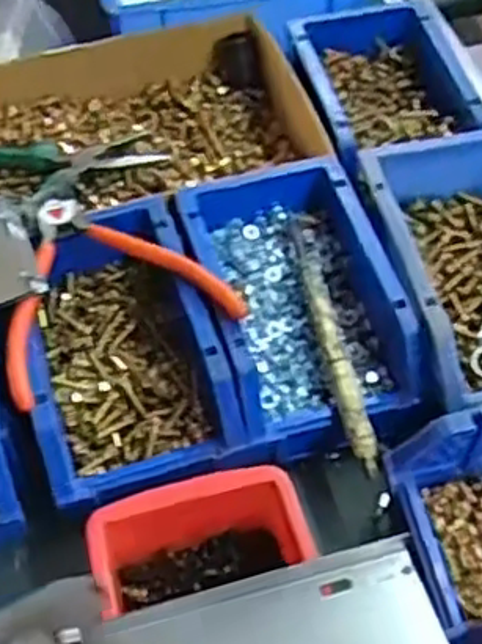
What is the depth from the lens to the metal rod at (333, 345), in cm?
49.0
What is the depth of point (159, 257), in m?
0.476
